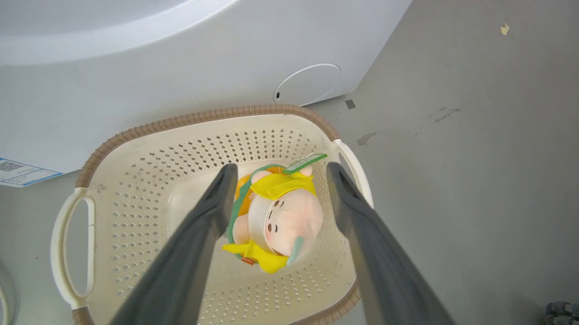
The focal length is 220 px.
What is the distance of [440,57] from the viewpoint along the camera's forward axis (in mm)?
506

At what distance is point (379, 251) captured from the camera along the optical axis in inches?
2.48

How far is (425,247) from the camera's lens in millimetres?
376

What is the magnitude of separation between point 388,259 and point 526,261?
53.3 cm

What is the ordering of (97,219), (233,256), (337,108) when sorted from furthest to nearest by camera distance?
(337,108) → (233,256) → (97,219)

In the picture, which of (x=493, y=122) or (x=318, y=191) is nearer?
(x=318, y=191)

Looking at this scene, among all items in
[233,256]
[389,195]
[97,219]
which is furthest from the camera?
[389,195]

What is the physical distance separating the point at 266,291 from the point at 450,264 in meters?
0.317

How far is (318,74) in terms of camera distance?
0.329m

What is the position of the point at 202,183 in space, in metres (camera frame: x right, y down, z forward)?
(-0.148, 0.047, 0.388)

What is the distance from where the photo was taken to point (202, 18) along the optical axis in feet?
0.620

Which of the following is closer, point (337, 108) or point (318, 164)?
point (318, 164)

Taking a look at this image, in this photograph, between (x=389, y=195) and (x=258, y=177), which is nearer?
(x=258, y=177)

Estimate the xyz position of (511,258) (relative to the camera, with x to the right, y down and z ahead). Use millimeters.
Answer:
(400, 182, 371)

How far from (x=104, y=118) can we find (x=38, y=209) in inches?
10.74

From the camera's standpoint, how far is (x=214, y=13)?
0.616ft

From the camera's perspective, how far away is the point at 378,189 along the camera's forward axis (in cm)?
40.6

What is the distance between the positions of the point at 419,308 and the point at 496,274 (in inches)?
19.24

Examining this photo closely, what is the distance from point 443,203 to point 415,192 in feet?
0.181

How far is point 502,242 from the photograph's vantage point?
14.98 inches

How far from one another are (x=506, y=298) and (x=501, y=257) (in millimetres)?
67

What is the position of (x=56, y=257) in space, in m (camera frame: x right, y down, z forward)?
(-0.213, 0.093, 0.194)

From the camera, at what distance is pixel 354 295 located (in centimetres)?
20.8
